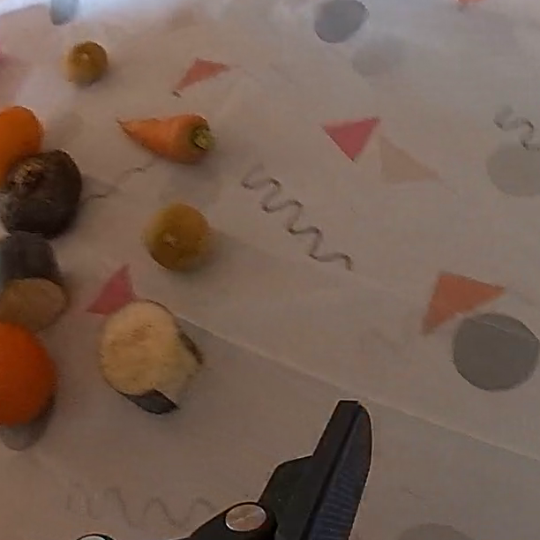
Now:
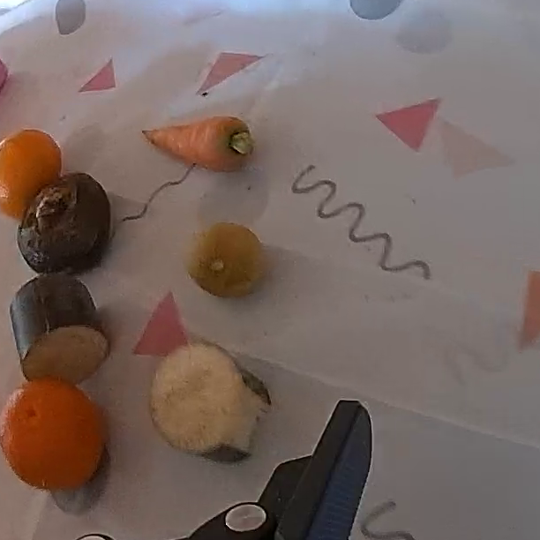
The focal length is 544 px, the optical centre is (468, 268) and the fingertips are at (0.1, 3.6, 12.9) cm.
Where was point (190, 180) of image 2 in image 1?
[154, 167]
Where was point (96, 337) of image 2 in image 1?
[57, 292]
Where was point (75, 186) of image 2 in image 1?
[54, 161]
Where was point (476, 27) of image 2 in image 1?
[422, 56]
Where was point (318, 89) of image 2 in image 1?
[276, 99]
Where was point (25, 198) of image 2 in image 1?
[7, 166]
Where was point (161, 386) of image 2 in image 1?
[108, 335]
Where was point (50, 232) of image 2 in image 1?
[28, 198]
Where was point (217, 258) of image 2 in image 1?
[170, 233]
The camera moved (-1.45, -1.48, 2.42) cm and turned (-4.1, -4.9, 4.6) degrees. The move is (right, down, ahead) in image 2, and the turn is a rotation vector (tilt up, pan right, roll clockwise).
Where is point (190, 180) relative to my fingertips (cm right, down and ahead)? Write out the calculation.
Same point in image 1: (154, 167)
Lens distortion: too large to triangulate
Depth ≈ 20.5 cm
Right of the camera ≈ -11.7 cm
Down from the camera ≈ -3.7 cm
Offset = (right, down, depth) − fingertips = (-11.7, -3.7, 20.5) − (0.1, 3.6, 12.9) = (-11.8, -7.3, 7.6) cm
Would closing now pinch that exact spot? no
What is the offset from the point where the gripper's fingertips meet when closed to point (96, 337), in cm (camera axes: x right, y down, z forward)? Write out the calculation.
Same point in image 1: (57, 292)
Lens distortion: large, but it has little effect on this depth
Without the rotation = (57, 292) rotated by (4.1, 4.9, -4.6) degrees = (128, 282)
Disparity in y = 282 − 337 = -55 px
Pixels from centre = 282 − 268 = 14 px
Depth = (focal length × move down − pixels from centre × move ahead) / disparity = (544 × (-1.48) − 14 × 2.42) / (-55) = (-805.12 − 33.88) / (-55) = -839 / (-55) = 15.3 cm
Right of the camera ≈ -12.7 cm
Down from the camera ≈ 2.4 cm
Offset = (right, down, depth) − fingertips = (-12.7, 2.4, 15.3) − (0.1, 3.6, 12.9) = (-12.8, -1.2, 2.4) cm
Would closing now pinch that exact spot? no
